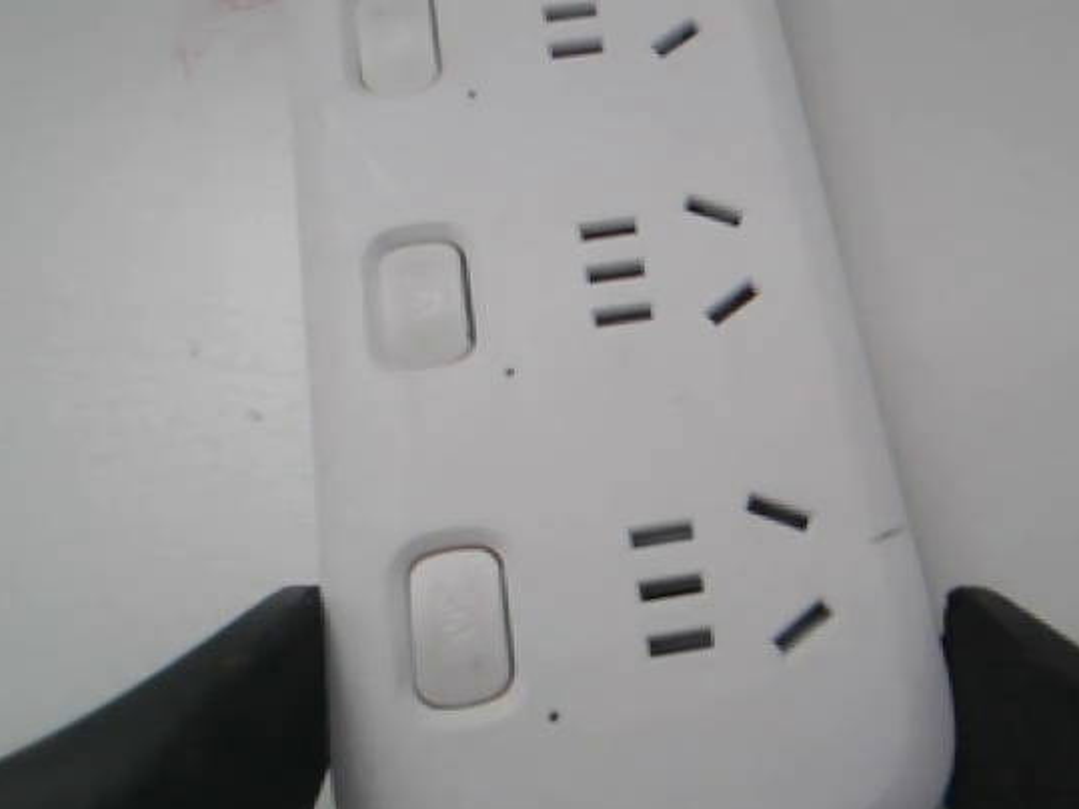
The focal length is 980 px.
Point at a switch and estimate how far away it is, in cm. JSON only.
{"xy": [463, 659], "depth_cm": 10.8}
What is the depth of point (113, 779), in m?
0.075
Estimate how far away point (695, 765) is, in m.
0.106
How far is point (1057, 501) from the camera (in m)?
0.145
